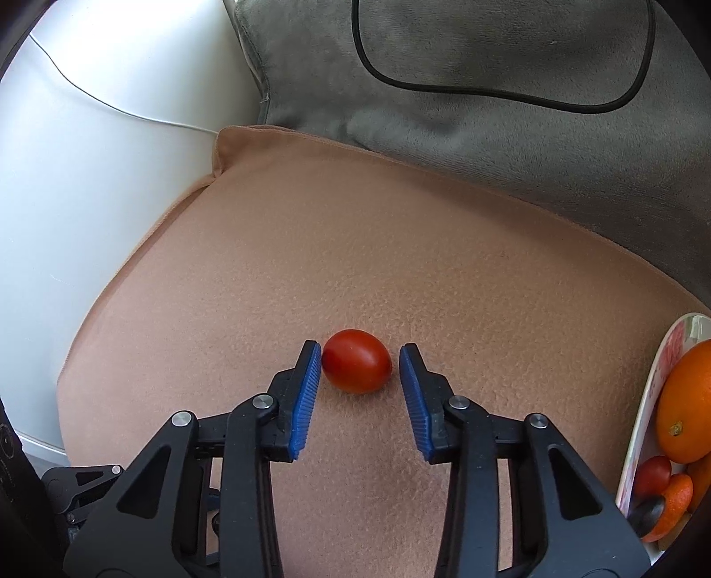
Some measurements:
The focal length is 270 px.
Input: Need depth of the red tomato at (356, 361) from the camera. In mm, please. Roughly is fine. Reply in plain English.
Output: Roughly 114mm.
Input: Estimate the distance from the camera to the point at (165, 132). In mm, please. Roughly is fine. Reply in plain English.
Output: That's 203mm.
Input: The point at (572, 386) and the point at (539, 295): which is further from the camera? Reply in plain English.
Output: The farther one is the point at (539, 295).
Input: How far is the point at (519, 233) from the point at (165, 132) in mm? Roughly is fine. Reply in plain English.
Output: It comes to 334mm.
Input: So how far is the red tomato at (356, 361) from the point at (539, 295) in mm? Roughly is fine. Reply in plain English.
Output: I'd say 108mm.
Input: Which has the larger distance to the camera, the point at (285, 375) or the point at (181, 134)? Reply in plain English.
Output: The point at (181, 134) is the more distant one.
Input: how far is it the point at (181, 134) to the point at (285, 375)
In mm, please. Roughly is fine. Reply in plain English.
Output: I get 281mm.
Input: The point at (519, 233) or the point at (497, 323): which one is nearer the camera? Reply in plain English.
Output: It looks like the point at (497, 323) is nearer.
